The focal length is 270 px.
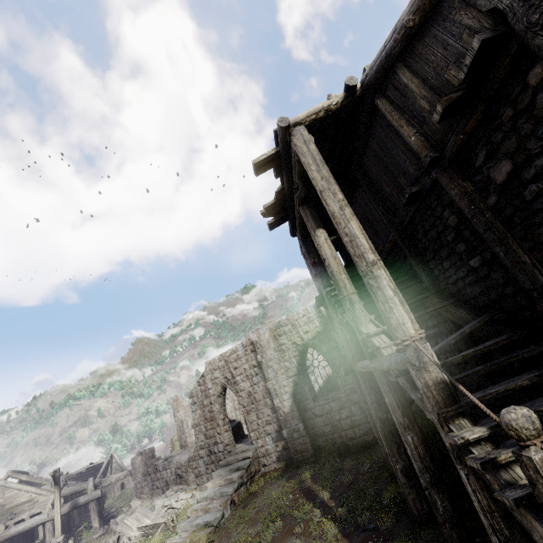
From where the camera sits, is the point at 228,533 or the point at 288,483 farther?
the point at 288,483

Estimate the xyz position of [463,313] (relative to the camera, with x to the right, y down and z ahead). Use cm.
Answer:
(403, 88, 570)

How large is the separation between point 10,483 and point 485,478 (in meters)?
29.4

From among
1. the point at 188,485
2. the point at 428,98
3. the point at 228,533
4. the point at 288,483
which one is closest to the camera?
the point at 428,98

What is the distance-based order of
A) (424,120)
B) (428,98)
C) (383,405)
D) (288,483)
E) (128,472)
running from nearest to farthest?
(428,98), (424,120), (383,405), (288,483), (128,472)

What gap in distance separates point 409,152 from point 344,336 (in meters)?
5.48

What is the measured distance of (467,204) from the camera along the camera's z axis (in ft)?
15.5

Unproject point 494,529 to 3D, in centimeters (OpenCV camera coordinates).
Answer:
(270, 312, 329)

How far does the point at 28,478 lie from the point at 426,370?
125 feet

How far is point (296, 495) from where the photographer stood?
38.9ft

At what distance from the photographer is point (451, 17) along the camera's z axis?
156 inches

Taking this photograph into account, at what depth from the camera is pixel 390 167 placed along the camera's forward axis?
6789 millimetres

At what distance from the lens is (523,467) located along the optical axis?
243cm

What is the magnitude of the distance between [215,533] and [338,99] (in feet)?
54.7

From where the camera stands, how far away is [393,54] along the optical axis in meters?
5.15

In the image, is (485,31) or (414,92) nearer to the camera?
(485,31)

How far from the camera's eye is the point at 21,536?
18203 millimetres

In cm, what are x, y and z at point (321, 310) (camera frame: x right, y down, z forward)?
(281, 219, 1539)

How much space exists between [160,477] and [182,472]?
316 centimetres

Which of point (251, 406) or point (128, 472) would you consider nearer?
point (251, 406)

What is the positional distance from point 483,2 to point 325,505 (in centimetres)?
1395

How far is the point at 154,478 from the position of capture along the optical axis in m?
20.0

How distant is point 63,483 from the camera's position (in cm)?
2422
